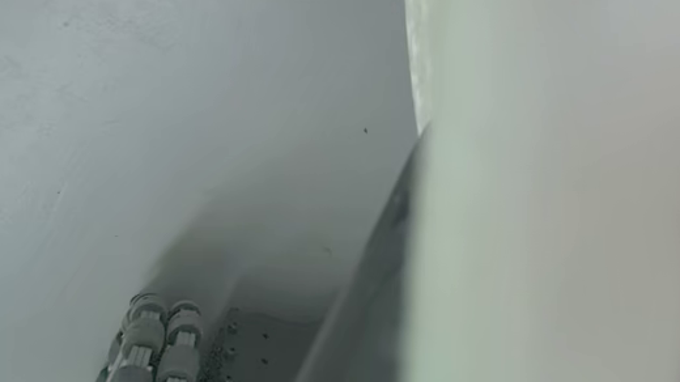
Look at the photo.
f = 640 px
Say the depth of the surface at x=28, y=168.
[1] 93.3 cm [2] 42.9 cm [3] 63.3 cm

2

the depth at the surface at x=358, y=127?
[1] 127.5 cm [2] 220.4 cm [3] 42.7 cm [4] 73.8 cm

3

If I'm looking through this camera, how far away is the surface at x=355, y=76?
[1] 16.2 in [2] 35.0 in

1

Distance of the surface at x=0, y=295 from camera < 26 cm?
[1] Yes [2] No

2

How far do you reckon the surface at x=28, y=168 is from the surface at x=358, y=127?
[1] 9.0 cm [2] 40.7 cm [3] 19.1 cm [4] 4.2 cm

3

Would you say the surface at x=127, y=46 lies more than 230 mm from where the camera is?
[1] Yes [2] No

1

